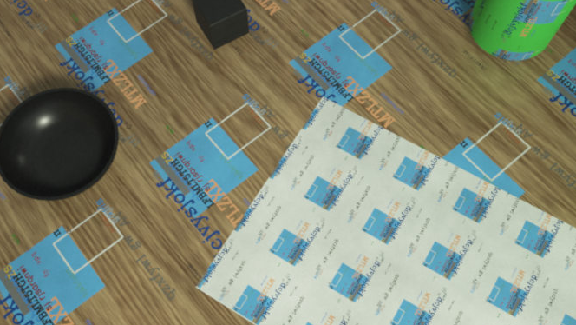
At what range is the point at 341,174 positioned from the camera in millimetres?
540

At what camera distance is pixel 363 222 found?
1.712 feet

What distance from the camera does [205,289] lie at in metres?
0.497

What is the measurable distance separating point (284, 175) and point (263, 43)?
142 mm

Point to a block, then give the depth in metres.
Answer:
(220, 14), 0.561 metres

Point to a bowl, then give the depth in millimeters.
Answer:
(56, 144), 545 millimeters

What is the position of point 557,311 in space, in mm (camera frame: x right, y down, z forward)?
(215, 119, 493)

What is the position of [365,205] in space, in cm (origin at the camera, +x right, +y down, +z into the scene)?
(6.7, 3.7, 52.8)

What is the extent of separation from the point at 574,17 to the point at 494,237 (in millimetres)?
247

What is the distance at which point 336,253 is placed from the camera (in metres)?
0.511

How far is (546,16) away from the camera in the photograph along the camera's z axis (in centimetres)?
52.2

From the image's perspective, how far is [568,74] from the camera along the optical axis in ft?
1.911

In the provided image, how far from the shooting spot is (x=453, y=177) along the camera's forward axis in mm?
539

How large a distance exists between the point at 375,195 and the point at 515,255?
0.408 feet

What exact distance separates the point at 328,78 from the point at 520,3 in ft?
0.573

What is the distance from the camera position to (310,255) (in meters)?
0.509
